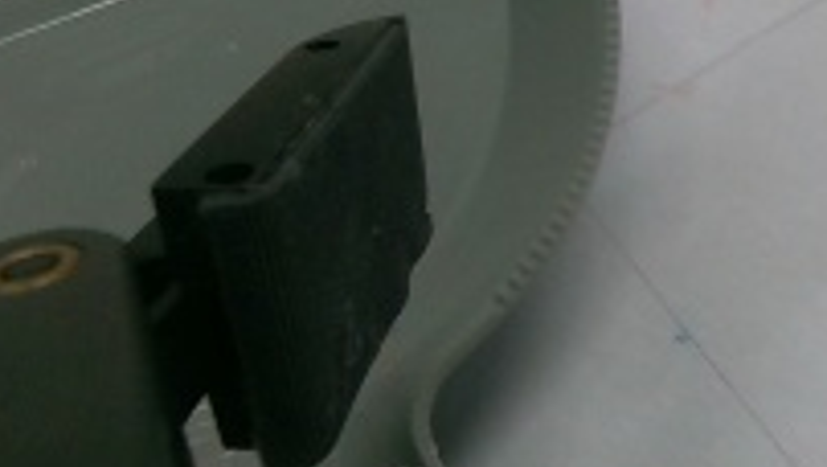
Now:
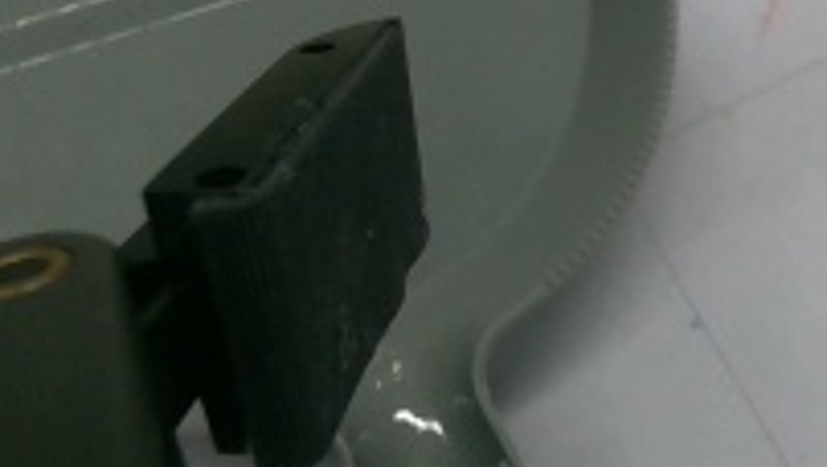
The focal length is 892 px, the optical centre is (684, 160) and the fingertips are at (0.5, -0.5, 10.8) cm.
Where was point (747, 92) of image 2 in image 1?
[702, 65]
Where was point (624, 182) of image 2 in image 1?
[573, 179]
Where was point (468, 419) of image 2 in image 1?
out of view
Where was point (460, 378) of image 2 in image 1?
[400, 444]
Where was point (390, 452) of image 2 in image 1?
out of view
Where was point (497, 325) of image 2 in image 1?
[439, 370]
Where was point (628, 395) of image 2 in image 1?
[612, 433]
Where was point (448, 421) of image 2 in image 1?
out of view
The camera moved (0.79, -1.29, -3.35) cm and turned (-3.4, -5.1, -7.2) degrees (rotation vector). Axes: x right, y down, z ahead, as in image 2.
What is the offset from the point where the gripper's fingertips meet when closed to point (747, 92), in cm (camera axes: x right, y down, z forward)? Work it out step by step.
Match in image 1: (702, 65)
Lens distortion: small
With the camera's turn undone = (702, 65) rotated by (3.4, 5.1, 7.2) degrees = (797, 18)
Parallax in y = 18 - 92 = -74 px
Pixels from centre = 18 - 160 = -142 px
Depth = (focal length × move down - pixels from centre × move ahead) / parallax = (892 × (-1.29) - (-142) × (-3.35)) / (-74) = (-1150.68 - 475.7) / (-74) = -1626.38 / (-74) = 22.0 cm
Right of the camera = (x - centre x) × depth / focal length = (747 - 684) × 22.0 / 892 = 1.6 cm
Down from the camera = (y - centre y) × depth / focal length = (92 - 160) × 22.0 / 892 = -1.7 cm
Offset = (right, down, depth) - fingertips = (1.6, -1.7, 22.0) - (0.5, -0.5, 10.8) = (1.1, -1.2, 11.2) cm
Is that point where the fingertips would close? no
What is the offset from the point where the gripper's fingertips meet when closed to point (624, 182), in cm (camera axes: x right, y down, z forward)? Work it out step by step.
Match in image 1: (573, 179)
Lens distortion: small
With the camera's turn undone = (573, 179) rotated by (3.4, 5.1, 7.2) degrees = (655, 117)
Parallax in y = 117 - 182 = -65 px
Pixels from centre = 117 - 160 = -43 px
Depth = (focal length × move down - pixels from centre × move ahead) / parallax = (892 × (-1.29) - (-43) × (-3.35)) / (-65) = (-1150.68 - 144.05) / (-65) = -1294.73 / (-65) = 19.9 cm
Right of the camera = (x - centre x) × depth / focal length = (624 - 684) × 19.9 / 892 = -1.3 cm
Down from the camera = (y - centre y) × depth / focal length = (182 - 160) × 19.9 / 892 = 0.5 cm
Offset = (right, down, depth) - fingertips = (-1.3, 0.5, 19.9) - (0.5, -0.5, 10.8) = (-1.8, 1.0, 9.1) cm
Is that point where the fingertips would close? no
